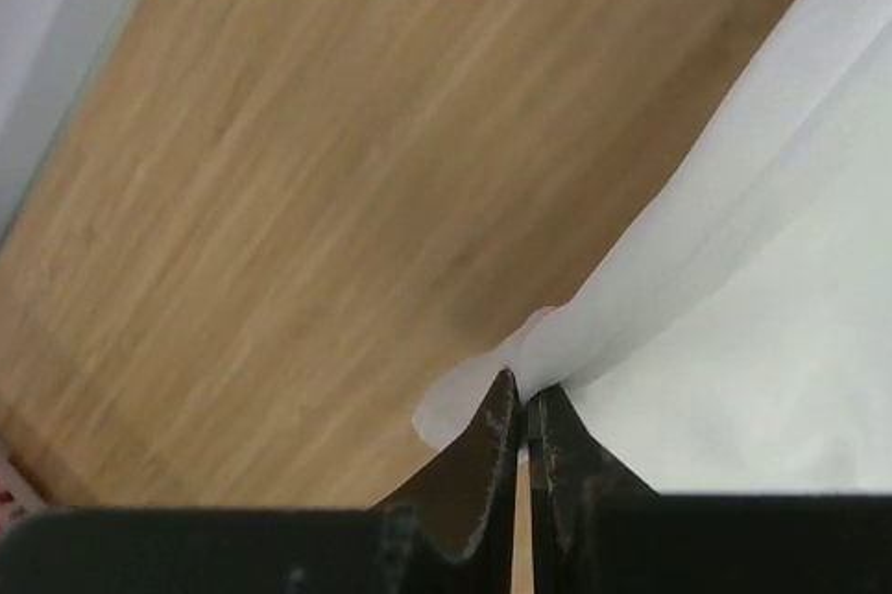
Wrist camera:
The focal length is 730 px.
1. Do we move right or left to line up with the white cloth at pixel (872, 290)?
Right for the white cloth.
2. How far ahead of your fingertips is the white cloth, counting only the way the gripper faces in millimetres?
48 mm forward.
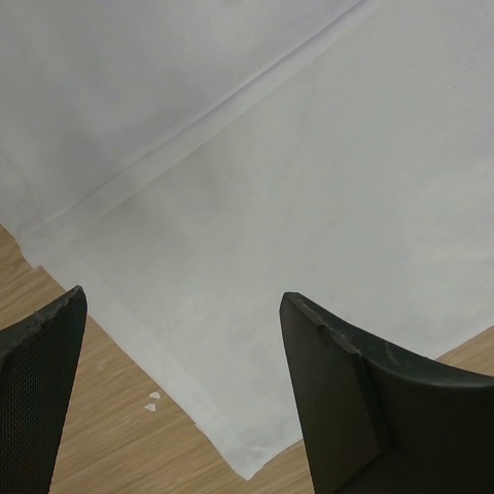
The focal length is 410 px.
3. Do we move right or left to line up with the white cloth at pixel (362, 190)?
Right for the white cloth at pixel (362, 190).
4. How far ahead of your fingertips is the white cloth at pixel (362, 190), counting only the way the gripper faces in millimetres?
77 mm forward.
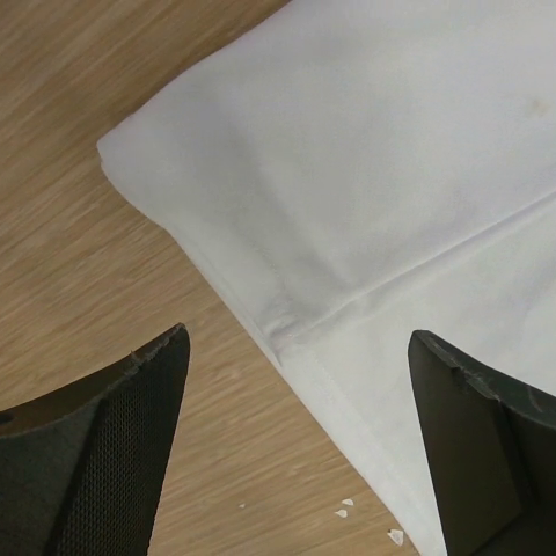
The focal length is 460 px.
5. Do we move right or left to line up with the cloth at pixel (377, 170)?
Right for the cloth.
6. How far ahead of your fingertips is the cloth, counting only the way the gripper faces in millimetres?
68 mm forward.
